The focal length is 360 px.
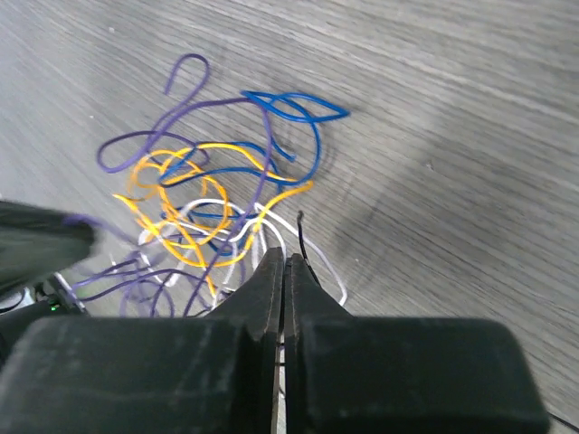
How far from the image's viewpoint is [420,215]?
13.3 centimetres

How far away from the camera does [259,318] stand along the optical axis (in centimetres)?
7.9

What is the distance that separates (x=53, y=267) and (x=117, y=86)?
0.453ft

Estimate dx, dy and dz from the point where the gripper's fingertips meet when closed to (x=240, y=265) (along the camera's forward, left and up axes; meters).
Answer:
(0.053, 0.026, -0.010)

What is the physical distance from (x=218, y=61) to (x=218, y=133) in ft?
0.117

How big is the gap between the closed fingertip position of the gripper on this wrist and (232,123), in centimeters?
7.8

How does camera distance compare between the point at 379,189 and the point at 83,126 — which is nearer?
the point at 379,189

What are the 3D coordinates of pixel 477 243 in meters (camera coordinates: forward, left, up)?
(0.123, -0.065, -0.009)

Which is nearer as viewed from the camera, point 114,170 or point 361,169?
point 361,169

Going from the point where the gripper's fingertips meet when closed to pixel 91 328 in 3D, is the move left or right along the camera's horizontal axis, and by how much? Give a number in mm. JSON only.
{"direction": "left", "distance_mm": 17}

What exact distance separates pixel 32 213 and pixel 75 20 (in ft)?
0.586

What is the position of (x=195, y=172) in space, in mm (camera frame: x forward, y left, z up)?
(207, 56, 26)

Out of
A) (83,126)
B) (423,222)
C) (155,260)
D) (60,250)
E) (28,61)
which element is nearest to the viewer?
(423,222)

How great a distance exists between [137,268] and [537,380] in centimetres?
26.5

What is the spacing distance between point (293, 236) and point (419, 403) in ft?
0.472

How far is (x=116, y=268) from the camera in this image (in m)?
0.305

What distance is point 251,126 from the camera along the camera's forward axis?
0.571 ft

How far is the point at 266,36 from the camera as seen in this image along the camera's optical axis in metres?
0.157

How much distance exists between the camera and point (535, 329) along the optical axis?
0.117 meters

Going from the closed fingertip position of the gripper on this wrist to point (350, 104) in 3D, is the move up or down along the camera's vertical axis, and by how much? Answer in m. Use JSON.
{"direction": "up", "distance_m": 0.062}

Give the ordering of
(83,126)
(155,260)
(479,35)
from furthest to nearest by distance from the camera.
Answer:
(83,126)
(155,260)
(479,35)

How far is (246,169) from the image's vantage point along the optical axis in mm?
183

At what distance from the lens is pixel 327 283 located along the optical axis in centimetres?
16.7

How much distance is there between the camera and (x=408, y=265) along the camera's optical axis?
0.140m

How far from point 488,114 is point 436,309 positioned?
0.241ft

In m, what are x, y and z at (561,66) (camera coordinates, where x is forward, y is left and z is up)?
(0.098, -0.076, 0.042)

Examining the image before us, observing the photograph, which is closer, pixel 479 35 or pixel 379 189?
pixel 479 35
